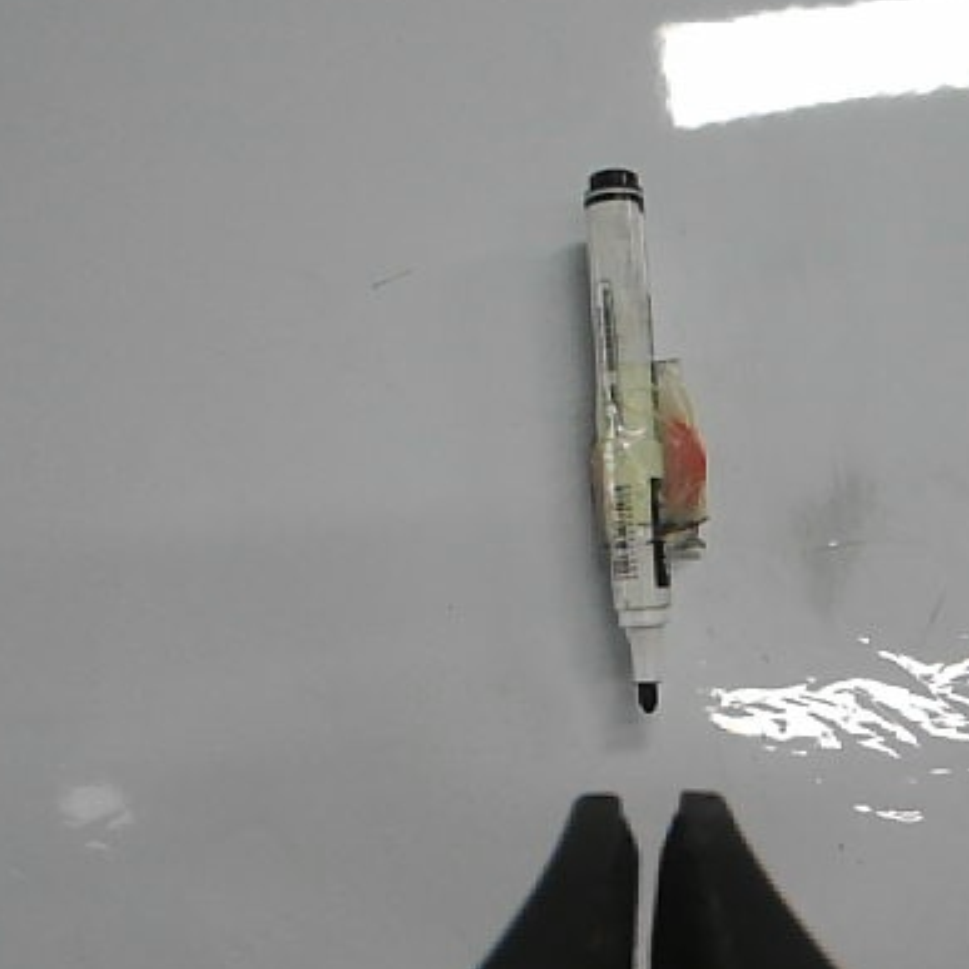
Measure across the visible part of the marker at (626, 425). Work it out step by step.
Actual span: about 13.3 cm
Endpoints: (612, 171), (643, 706)
Apparent span = sqrt((643 - 612)^2 + (706 - 171)^2) = 536 px
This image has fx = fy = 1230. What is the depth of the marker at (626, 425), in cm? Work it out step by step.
Distance = focal length * actual span / apparent span = 1230 * 13.3 / 536 = 30.5 cm
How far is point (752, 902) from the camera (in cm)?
9.3
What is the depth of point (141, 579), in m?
0.329
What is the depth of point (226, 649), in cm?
32.7
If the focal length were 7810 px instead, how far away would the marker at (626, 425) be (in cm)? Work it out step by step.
Distance = focal length * actual span / apparent span = 7810 * 13.3 / 536 = 193.8 cm
